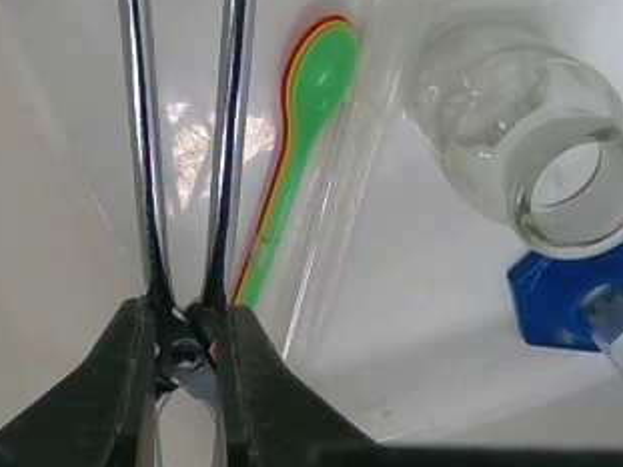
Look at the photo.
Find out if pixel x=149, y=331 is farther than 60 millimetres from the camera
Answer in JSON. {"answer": true}
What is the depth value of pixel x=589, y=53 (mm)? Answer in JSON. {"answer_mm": 262}
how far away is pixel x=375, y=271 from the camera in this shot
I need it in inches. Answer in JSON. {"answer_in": 11.4}
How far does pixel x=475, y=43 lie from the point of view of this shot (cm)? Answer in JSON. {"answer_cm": 25.2}
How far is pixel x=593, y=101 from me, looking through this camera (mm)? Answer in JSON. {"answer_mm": 199}
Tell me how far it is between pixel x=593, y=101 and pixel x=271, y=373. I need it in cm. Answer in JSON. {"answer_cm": 13.0}
